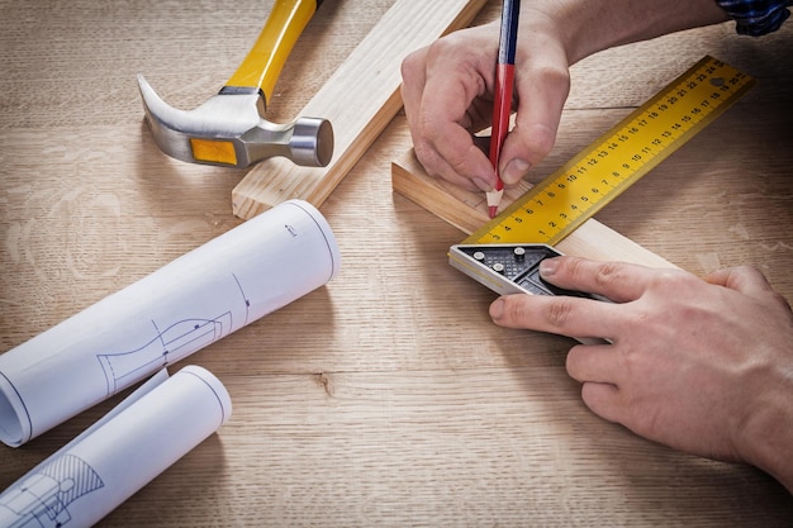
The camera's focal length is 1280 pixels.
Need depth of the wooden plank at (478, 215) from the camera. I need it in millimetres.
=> 822 mm
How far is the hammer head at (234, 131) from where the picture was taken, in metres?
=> 0.835 m
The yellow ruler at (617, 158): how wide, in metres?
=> 0.038 m
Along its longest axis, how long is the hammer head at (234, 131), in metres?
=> 0.122 m
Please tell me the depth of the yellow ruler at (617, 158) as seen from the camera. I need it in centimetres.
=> 86.0 cm
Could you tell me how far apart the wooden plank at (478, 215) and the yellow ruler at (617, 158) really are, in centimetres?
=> 11.0 cm
